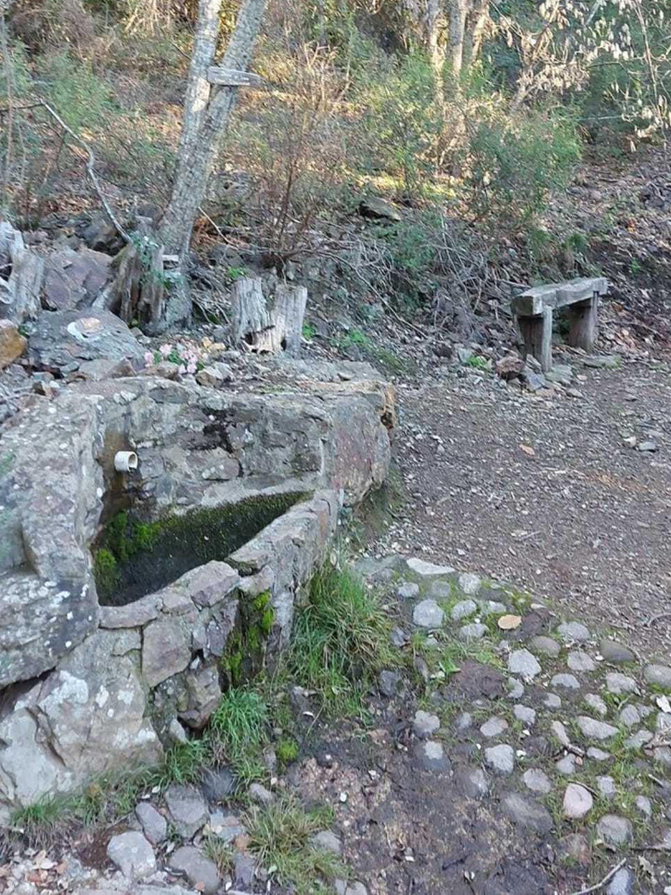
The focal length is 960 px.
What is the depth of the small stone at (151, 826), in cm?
277.9
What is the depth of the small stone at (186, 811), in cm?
286.9
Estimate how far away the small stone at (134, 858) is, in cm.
265.8
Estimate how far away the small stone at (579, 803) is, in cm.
322.3
